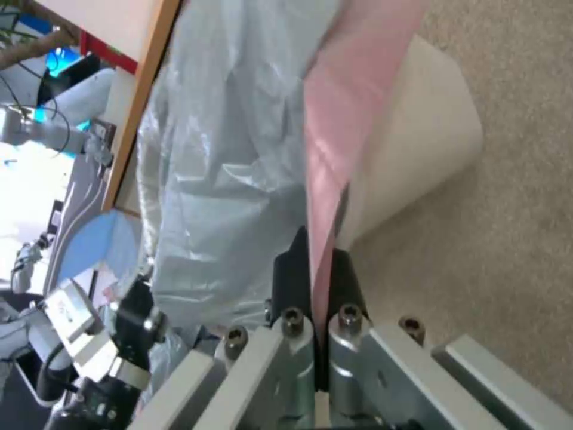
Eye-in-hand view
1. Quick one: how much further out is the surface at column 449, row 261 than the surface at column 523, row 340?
Around 9.0 centimeters.
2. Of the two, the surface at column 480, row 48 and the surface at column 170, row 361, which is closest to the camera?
The surface at column 480, row 48.
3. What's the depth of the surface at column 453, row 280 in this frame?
Around 42.3 centimeters.
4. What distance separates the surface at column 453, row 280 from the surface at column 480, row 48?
Around 28.1 centimeters.
